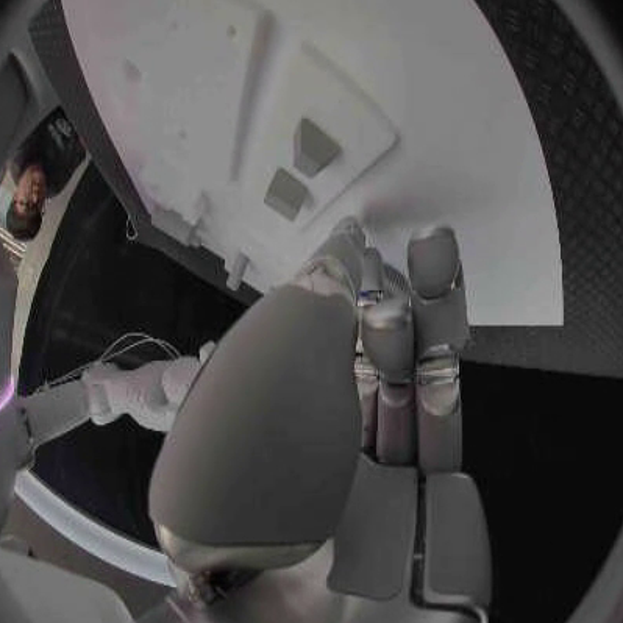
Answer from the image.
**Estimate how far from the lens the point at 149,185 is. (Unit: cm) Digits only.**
17

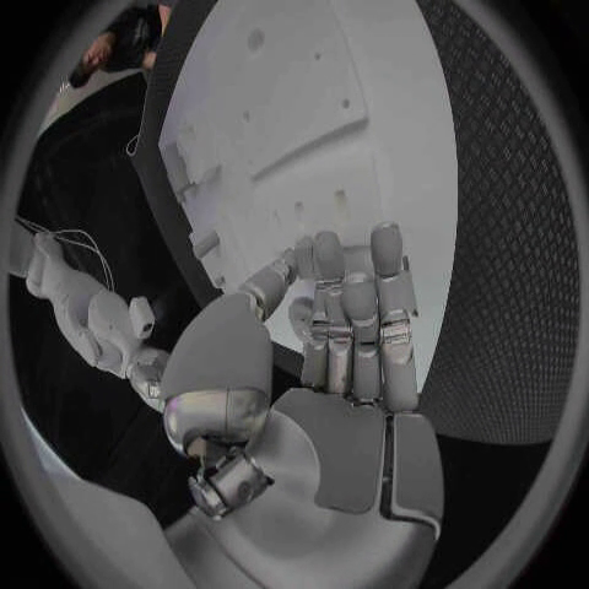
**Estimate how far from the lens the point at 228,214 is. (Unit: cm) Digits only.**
18

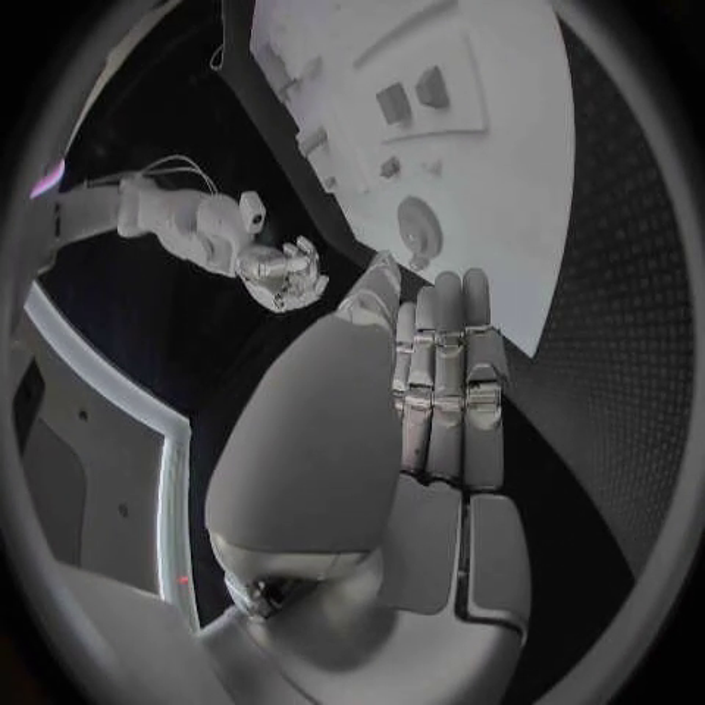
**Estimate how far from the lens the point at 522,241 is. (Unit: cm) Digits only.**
10

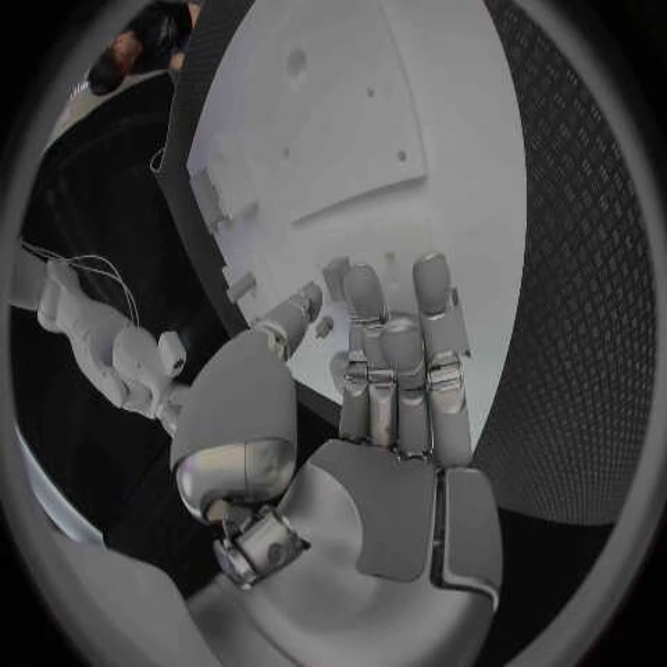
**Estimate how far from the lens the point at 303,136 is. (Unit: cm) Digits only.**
9

